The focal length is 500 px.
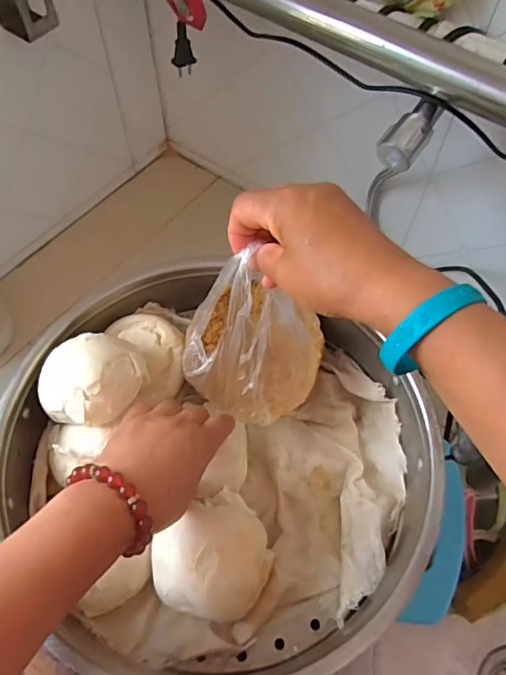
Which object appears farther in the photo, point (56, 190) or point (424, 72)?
point (56, 190)

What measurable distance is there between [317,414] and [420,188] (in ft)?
1.021

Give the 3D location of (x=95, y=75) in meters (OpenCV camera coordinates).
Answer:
(-0.202, -0.336, 0.642)

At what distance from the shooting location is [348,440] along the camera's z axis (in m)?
0.453

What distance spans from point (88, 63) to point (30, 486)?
0.512 meters

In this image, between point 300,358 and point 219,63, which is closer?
point 300,358

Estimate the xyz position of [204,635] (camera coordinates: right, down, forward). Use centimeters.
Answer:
(-3.6, 21.9, 36.7)

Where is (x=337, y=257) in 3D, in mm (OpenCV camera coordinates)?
(44, -41, 257)

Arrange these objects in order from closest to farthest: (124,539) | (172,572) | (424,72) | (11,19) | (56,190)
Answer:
(124,539), (172,572), (424,72), (11,19), (56,190)

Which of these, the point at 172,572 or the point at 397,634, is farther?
the point at 397,634

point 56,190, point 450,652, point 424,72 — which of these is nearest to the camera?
point 424,72

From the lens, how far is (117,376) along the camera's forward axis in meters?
0.389

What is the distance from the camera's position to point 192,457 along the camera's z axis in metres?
0.344

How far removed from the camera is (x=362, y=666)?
47.8 cm

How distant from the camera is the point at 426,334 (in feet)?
0.774

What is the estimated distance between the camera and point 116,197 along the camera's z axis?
2.528ft

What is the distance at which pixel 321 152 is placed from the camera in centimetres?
64.8

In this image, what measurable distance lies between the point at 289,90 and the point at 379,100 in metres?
0.131

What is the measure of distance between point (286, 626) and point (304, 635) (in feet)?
0.049

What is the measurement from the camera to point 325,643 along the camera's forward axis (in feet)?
1.206

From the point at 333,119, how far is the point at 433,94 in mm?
197

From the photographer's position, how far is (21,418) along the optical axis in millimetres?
406

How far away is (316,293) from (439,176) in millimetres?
373
